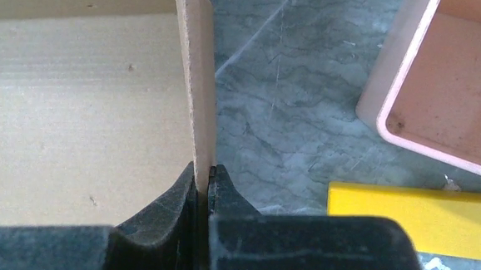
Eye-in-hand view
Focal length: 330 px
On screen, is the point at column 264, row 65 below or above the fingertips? Above
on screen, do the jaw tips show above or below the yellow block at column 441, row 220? Above
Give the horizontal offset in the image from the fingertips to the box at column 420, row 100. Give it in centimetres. Right: 10.2 cm
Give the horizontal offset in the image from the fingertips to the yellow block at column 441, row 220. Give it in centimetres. Right: 10.7 cm
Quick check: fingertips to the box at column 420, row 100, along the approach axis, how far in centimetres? 3.2 cm
